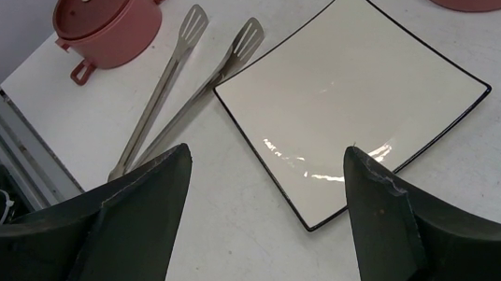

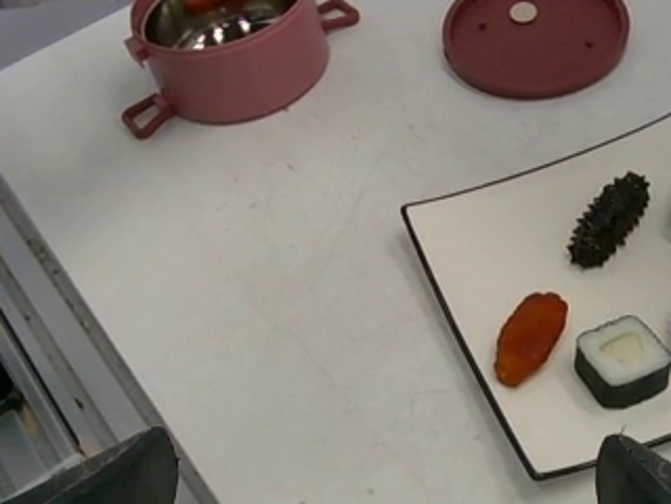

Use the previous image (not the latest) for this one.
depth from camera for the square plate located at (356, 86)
The camera is 39.2 cm from the square plate located at (356, 86).
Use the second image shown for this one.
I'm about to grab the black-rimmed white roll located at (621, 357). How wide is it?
The black-rimmed white roll located at (621, 357): about 4.6 cm.
